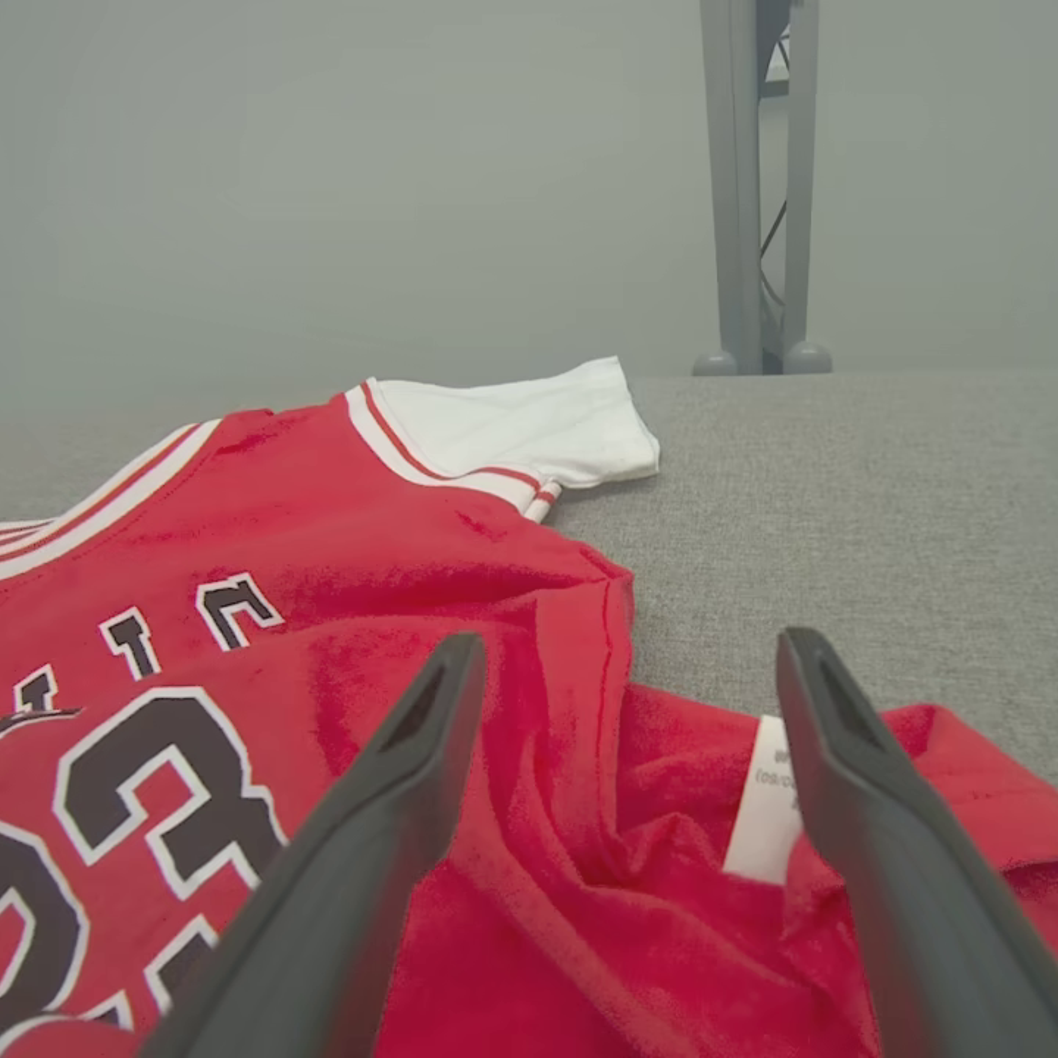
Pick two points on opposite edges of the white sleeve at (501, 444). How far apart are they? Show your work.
Real span ~ 10.7 cm
Endpoints: (377, 456), (648, 431)
Apparent span = sqrt((648 - 377)**2 + (456 - 431)**2) = 272 px
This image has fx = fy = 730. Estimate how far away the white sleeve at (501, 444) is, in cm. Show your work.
Distance from the camera = focal length * real span / apparent span = 730 * 10.7 / 272 = 28.7 cm
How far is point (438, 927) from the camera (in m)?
0.133
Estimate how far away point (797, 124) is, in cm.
49.2
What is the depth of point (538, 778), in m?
0.137
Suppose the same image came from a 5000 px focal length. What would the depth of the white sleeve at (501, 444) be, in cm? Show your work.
Distance from the camera = focal length * real span / apparent span = 5000 * 10.7 / 272 = 196.7 cm
